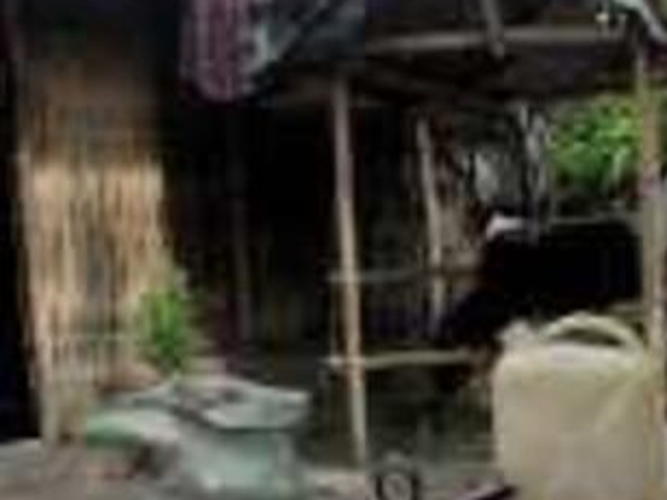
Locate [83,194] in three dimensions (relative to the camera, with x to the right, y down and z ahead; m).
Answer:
(-1.24, -0.28, 12.85)

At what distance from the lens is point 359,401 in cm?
1297

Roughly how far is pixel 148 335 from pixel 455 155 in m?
6.82

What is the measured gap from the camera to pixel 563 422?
6637mm

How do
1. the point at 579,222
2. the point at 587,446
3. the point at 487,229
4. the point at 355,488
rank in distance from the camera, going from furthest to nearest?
the point at 487,229 → the point at 579,222 → the point at 355,488 → the point at 587,446

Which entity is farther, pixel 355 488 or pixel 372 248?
pixel 372 248

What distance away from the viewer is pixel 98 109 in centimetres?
1325

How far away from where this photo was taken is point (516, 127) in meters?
19.6

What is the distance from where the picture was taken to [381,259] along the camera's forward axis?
1764 centimetres

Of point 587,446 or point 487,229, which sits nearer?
point 587,446

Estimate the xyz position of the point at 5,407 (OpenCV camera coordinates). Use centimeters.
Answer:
(-170, 81, 1336)

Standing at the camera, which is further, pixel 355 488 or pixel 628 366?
pixel 355 488

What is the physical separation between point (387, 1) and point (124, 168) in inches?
63.8

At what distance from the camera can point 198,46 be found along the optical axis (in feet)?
45.2

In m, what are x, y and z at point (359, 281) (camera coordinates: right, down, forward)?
(0.14, 0.16, 13.48)

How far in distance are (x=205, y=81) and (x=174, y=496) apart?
6.26m

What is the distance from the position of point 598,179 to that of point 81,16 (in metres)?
9.67

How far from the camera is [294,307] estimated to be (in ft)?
52.8

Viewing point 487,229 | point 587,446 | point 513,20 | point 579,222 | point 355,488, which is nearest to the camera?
point 587,446

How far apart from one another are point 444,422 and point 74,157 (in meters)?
3.52

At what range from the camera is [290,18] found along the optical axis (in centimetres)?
1496

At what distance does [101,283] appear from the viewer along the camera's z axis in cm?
1291

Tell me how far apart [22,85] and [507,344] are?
5637mm
